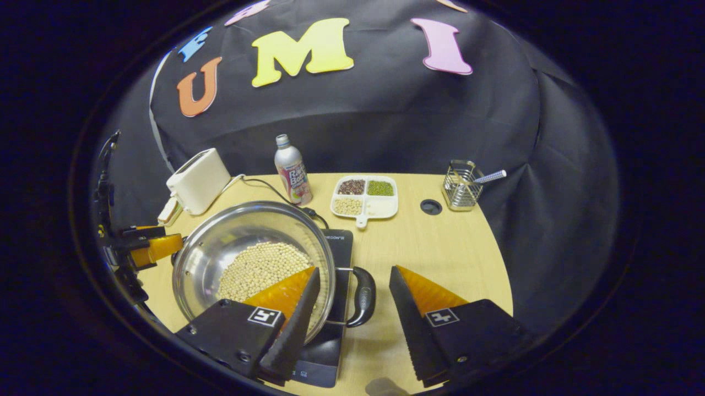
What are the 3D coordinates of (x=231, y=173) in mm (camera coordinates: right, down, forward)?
(-586, -152, 697)

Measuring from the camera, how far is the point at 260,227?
0.896 feet

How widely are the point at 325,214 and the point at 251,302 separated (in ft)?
1.08

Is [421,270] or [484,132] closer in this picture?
[421,270]

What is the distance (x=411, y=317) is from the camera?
8.0 centimetres

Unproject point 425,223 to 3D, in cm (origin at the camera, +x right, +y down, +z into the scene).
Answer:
(15.2, 5.2, 35.4)

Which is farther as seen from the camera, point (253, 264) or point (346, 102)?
point (346, 102)

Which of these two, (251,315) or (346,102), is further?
(346,102)

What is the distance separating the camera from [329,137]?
56.8cm

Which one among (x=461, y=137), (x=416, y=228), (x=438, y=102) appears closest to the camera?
(x=416, y=228)

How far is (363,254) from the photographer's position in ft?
1.02

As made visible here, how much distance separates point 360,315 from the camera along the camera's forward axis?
0.12 metres

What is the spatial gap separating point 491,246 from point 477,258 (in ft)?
0.17

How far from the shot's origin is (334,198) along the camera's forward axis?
1.431 feet

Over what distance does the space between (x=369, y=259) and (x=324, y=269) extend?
0.14 m

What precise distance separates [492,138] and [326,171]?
2.184 ft

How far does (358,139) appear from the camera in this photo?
566 millimetres

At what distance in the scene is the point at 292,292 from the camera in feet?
0.33

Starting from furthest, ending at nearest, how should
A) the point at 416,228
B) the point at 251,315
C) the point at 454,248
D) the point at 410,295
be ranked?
the point at 416,228 → the point at 454,248 → the point at 410,295 → the point at 251,315

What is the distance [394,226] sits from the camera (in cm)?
35.7

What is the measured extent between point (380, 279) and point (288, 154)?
0.33 meters

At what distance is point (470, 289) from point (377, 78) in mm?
643

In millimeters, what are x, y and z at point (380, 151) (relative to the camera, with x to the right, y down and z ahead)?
(92, -196, 590)
